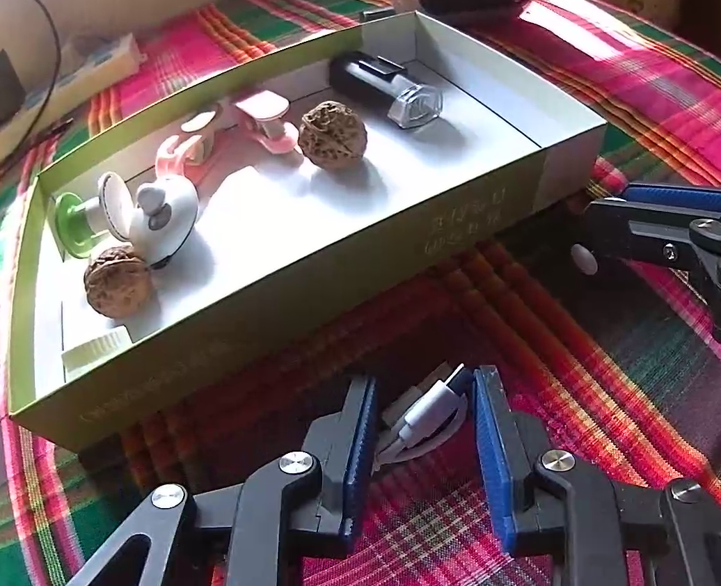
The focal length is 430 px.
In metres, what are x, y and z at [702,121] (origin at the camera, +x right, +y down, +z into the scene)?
(0.209, -0.106, 0.187)

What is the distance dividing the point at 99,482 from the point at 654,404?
0.632ft

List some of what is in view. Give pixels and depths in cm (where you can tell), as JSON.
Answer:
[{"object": "shallow green-and-white box", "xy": [286, 299], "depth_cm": 12.4}, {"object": "coiled white cable", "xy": [429, 414]}]

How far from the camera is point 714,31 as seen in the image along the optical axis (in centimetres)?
55.4

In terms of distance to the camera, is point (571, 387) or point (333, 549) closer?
point (333, 549)

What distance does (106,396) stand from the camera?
11.5cm

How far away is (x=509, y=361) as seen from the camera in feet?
0.42

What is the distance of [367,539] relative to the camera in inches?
4.18

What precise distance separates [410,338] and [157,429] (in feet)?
0.31

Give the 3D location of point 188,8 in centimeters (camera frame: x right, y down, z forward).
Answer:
(-22.3, -33.4, 40.6)

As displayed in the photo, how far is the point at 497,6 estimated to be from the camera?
254mm

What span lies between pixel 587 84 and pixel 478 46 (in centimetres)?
8.7

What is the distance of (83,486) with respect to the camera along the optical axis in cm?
12.3

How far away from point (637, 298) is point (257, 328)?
13.2 cm

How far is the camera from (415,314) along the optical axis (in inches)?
5.67

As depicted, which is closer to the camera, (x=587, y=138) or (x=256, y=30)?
(x=587, y=138)

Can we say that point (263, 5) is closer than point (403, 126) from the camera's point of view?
No

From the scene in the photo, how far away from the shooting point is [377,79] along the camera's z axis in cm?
19.4
